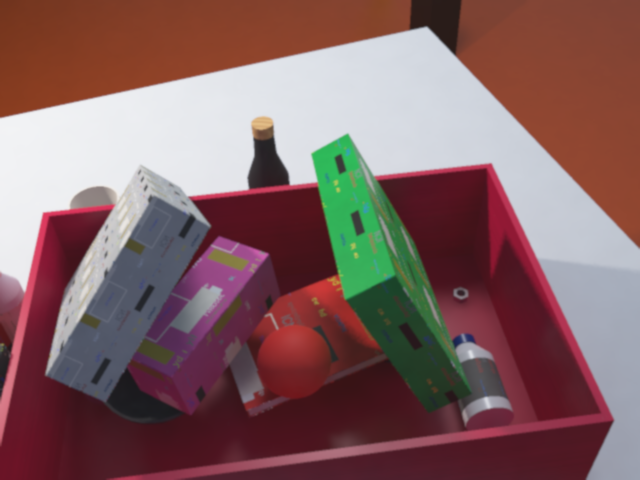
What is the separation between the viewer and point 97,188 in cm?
109.2

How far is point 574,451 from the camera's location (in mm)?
724

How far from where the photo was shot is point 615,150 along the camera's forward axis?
9.033 feet

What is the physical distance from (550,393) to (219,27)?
10.130ft

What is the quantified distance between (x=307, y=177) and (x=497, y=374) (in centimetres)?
50.8

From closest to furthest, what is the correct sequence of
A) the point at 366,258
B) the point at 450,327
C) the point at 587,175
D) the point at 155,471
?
the point at 366,258 < the point at 155,471 < the point at 450,327 < the point at 587,175

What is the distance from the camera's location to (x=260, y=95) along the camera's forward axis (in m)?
1.413

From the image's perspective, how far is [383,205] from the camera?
0.860 meters

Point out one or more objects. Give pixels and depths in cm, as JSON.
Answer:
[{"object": "bottle", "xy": [483, 386], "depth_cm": 84.8}]

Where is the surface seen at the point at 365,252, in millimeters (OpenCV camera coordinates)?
(45, 12, 707)

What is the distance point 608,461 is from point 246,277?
476mm

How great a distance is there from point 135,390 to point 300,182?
484 mm

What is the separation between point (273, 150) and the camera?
974 mm

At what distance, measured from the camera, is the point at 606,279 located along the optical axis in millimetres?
1041

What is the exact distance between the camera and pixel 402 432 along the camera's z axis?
0.874 m

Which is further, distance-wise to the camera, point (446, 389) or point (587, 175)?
point (587, 175)

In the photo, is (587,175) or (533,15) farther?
(533,15)

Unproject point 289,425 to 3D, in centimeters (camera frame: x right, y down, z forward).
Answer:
(-3.8, 23.0, 88.6)
